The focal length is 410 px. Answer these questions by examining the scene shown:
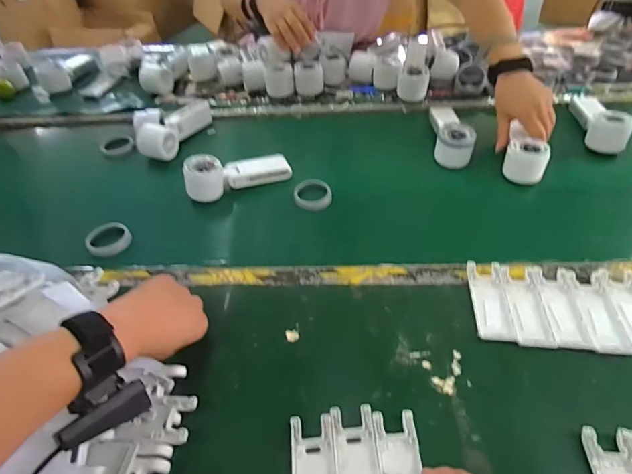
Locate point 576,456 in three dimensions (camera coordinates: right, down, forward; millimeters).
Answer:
(239, 202, 370)

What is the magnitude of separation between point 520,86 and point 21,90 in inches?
43.04

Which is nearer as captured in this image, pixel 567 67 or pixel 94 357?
pixel 94 357

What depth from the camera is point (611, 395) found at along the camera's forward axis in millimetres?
397

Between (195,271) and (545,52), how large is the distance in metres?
0.968

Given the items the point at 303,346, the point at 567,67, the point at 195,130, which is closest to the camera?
the point at 303,346

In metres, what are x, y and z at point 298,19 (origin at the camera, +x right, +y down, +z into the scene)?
(-0.036, -0.448, 0.837)

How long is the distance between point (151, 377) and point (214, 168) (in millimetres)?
342

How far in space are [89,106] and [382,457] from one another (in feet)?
3.209

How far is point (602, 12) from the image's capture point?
1270mm

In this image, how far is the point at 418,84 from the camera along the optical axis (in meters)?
0.802

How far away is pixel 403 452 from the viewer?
1.215ft

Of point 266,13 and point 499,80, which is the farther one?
point 266,13

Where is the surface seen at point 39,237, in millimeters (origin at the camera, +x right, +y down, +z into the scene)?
(-727, 1, 1072)

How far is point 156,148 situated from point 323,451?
0.569 meters

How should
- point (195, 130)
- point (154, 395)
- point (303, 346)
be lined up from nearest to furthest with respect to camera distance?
point (154, 395) < point (303, 346) < point (195, 130)

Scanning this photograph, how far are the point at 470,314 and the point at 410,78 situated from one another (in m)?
0.514

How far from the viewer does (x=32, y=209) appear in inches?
40.97

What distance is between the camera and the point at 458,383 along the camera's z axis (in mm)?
422

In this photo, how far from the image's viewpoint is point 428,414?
1.308 feet

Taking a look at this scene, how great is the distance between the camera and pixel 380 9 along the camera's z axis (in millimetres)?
925

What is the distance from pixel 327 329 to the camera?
0.473 metres

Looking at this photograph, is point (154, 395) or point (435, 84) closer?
point (154, 395)
